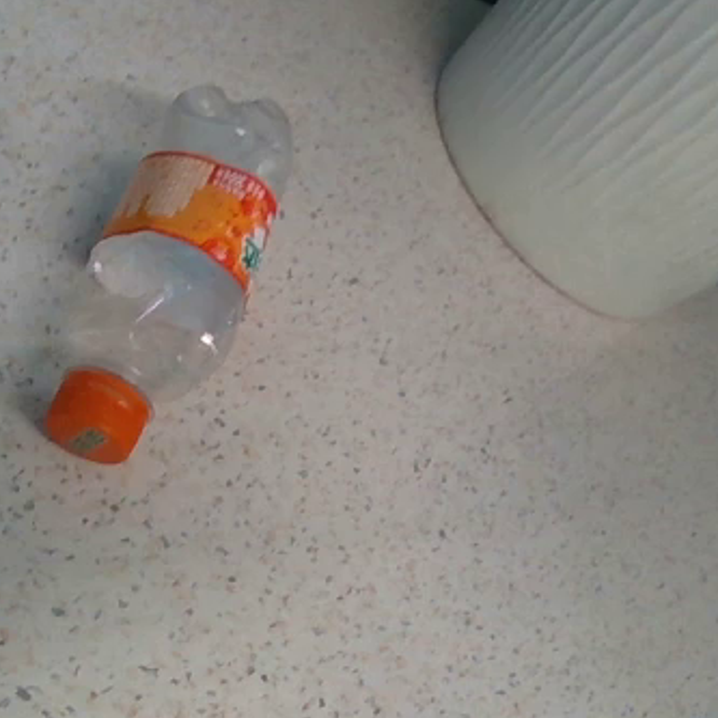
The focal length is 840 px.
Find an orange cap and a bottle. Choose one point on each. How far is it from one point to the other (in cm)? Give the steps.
Orange cap: at (100, 415), depth: about 26.0 cm
Bottle: at (152, 313), depth: about 27.3 cm
Offset across the image: about 3.6 cm
Depth offset = 27.3 - 26.0 = 1.3 cm
Straight-line distance = sqrt(offset across the image^2 + depth offset^2) = sqrt(3.6^2 + 1.3^2) = 3.8 cm
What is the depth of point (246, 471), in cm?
32.0
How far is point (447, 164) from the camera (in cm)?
50.3
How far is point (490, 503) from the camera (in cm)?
38.7
